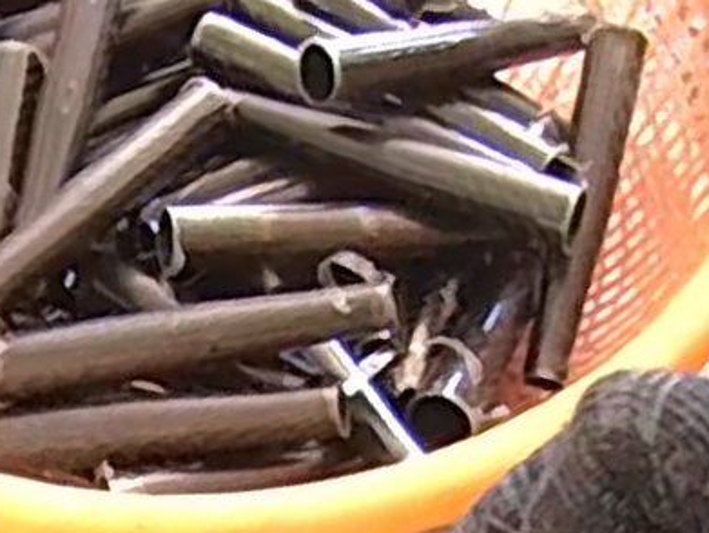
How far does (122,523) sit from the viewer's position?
0.353 m

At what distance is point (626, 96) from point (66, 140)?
219 millimetres

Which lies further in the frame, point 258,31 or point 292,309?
point 258,31

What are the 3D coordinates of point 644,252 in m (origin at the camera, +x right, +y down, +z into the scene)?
(0.113, -0.005, 0.528)

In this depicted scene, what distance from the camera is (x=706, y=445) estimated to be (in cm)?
22.0

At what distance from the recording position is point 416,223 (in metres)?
0.491

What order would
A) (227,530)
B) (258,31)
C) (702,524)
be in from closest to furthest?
(702,524)
(227,530)
(258,31)

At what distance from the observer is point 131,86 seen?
1.882ft

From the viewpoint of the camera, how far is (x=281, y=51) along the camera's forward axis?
0.524m

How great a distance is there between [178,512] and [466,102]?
25.0 centimetres

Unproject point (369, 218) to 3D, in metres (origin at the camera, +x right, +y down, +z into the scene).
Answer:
(0.005, -0.018, 0.484)

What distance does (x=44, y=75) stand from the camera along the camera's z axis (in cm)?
51.0

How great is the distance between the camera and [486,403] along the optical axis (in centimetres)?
46.6

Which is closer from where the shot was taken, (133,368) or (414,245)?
(133,368)

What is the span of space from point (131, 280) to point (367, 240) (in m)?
0.088

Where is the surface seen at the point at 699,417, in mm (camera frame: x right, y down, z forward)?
(57, 25, 223)

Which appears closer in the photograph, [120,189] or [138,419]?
[138,419]

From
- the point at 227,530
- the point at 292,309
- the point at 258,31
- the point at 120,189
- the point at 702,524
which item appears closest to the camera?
the point at 702,524

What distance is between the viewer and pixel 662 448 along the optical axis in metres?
0.223

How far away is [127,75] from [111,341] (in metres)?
0.178

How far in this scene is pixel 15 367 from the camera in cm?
43.0

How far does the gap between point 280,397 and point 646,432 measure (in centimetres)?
21.3
